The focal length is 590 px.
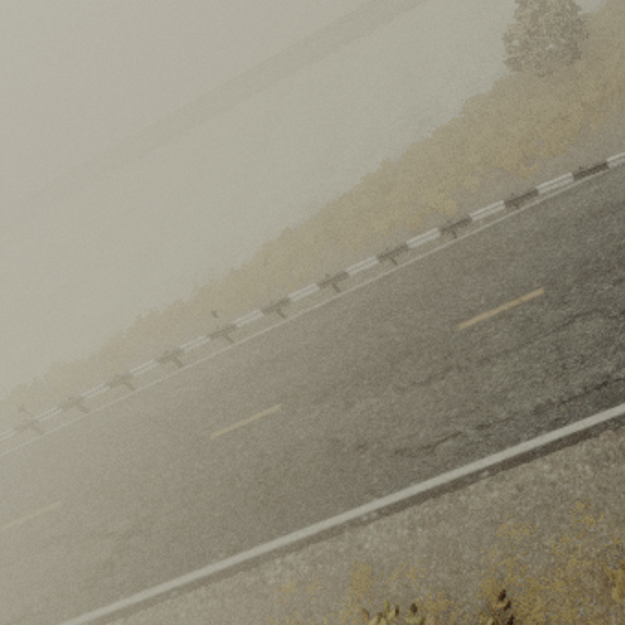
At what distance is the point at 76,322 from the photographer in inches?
1234

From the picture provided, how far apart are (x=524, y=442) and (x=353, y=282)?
8642 millimetres

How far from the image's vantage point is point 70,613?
15.9 meters

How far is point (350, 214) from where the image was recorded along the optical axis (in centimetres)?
2152

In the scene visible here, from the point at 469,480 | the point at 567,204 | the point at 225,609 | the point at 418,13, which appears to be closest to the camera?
the point at 469,480

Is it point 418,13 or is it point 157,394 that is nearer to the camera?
point 157,394

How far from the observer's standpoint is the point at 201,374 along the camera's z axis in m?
19.7

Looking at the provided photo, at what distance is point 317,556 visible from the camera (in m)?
12.7

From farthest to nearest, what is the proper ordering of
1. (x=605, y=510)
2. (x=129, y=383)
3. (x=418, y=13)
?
1. (x=418, y=13)
2. (x=129, y=383)
3. (x=605, y=510)

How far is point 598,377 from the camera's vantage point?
1100cm

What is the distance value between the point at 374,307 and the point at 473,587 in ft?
26.4

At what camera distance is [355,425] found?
1411 cm

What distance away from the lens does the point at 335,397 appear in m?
15.1

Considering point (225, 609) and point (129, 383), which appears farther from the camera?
point (129, 383)

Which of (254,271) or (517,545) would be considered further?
(254,271)

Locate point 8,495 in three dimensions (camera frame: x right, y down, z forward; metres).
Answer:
(-9.11, 5.42, 21.26)

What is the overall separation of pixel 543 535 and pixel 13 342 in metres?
30.8

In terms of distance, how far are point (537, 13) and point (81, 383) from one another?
21612 mm

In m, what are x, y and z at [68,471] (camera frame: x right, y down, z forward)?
(-7.03, 4.55, 20.14)

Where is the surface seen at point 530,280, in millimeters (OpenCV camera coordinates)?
(5318, -783, 13684)
